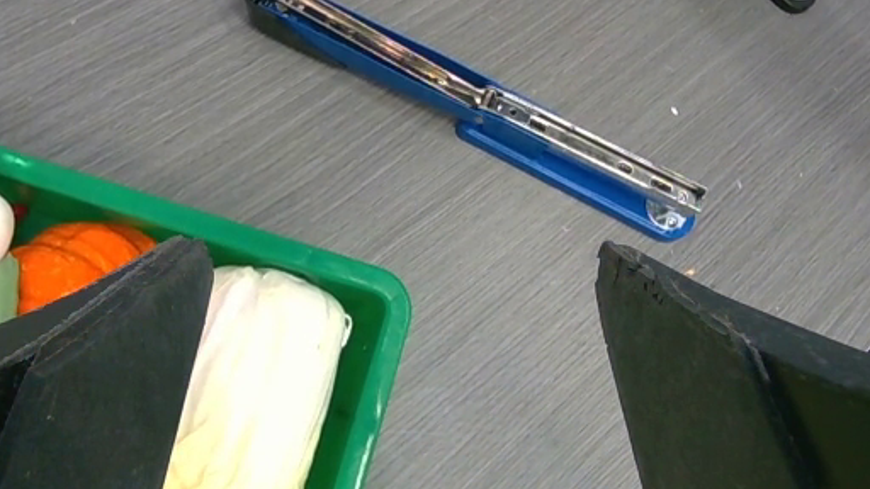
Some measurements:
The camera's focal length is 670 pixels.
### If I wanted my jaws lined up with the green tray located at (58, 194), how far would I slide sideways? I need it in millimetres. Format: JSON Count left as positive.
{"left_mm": 141}

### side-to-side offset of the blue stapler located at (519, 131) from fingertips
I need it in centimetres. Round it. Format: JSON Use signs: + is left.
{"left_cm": -6}

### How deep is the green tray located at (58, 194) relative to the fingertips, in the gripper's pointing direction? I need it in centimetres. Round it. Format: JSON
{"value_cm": 9}

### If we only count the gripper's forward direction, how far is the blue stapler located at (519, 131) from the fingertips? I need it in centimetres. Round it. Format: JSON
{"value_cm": 17}

